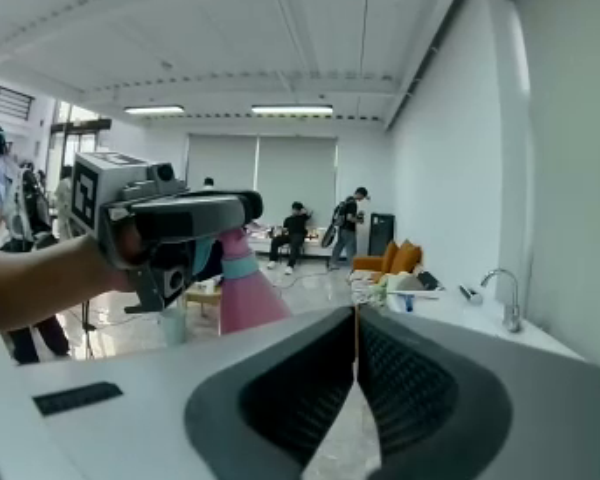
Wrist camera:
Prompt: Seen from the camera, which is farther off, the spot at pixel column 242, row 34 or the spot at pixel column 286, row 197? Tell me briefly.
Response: The spot at pixel column 286, row 197 is the farther one.

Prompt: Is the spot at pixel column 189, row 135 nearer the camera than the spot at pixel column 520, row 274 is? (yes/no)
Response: no

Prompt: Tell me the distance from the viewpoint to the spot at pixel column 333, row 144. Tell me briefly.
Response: 4.12 m.

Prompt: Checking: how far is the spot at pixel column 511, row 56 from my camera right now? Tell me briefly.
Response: I'd say 0.85 m.

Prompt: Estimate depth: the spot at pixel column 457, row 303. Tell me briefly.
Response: Somewhere near 1.20 m.

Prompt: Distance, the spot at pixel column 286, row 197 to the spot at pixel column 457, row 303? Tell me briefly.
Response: Somewhere around 3.55 m.

